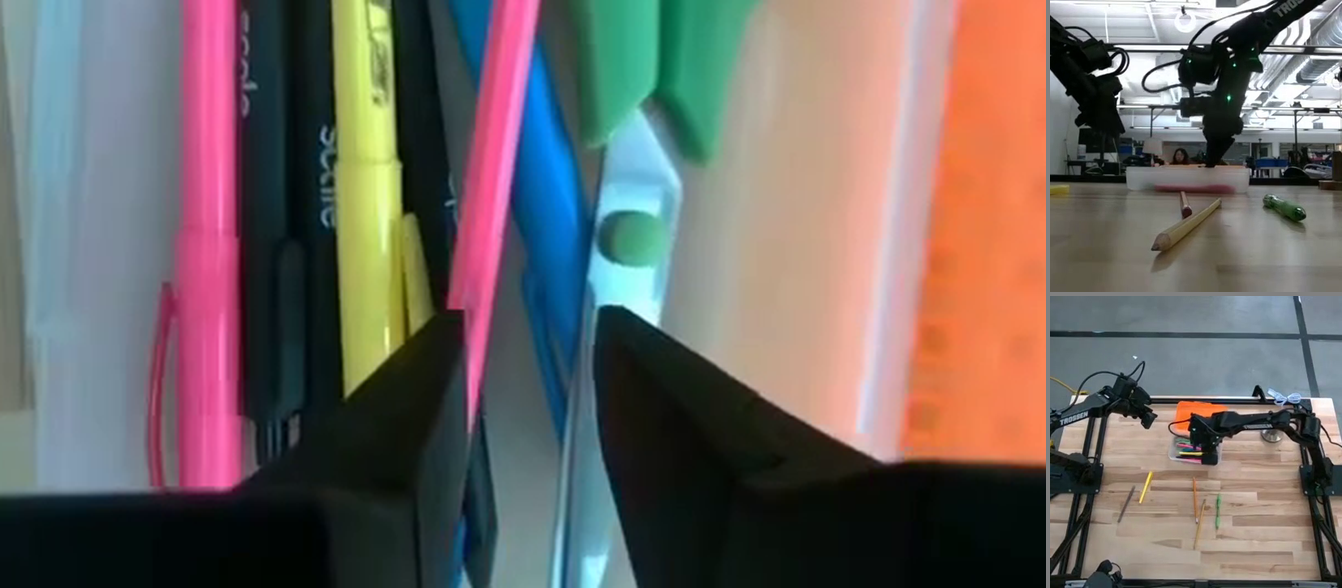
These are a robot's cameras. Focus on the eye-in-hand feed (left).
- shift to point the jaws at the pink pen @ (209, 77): Left by 5.4 centimeters and up by 3.4 centimeters.
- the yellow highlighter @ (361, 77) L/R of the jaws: Left.
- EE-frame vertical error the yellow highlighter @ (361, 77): Up by 3.4 centimeters.
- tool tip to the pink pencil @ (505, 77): 4.1 centimeters.
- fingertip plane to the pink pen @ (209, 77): 2.8 centimeters.
